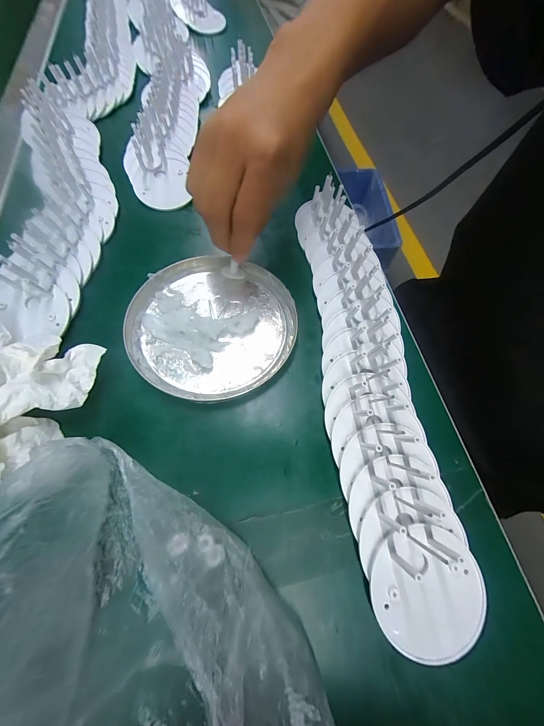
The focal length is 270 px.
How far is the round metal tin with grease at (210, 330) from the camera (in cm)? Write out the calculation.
Edge pixels: (122, 329), (298, 329)
Real span ≈ 13.9 cm
Span in pixels = 298 − 122 = 176 px
Distance = focal length × real span / span in pixels = 270 × 13.9 / 176 = 21.3 cm
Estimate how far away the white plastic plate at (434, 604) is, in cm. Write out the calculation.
Edge pixels: (429, 525), (429, 666)
Real span ≈ 7.5 cm
Span in pixels = 666 − 525 = 141 px
Distance = focal length × real span / span in pixels = 270 × 7.5 / 141 = 14.4 cm
